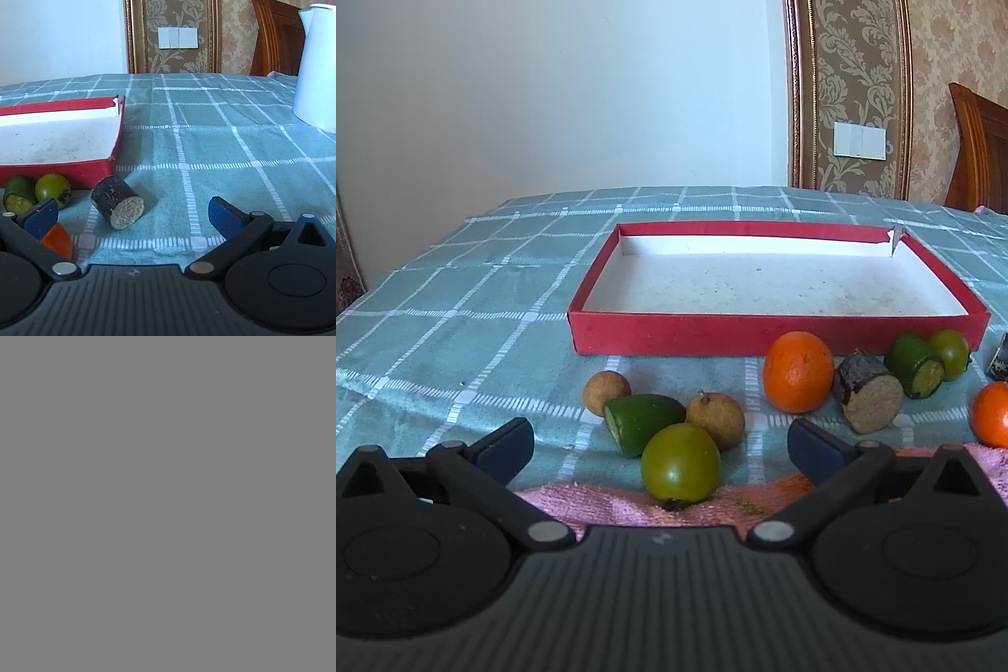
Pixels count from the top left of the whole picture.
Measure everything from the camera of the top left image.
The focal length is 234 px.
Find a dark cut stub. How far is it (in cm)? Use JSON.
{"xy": [118, 206], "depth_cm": 17.0}
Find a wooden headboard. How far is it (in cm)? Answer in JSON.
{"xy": [276, 35], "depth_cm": 86.6}
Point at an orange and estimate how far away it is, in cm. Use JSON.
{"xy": [57, 240], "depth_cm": 14.1}
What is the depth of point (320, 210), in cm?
16.9
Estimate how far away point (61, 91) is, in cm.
55.4
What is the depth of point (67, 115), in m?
0.380
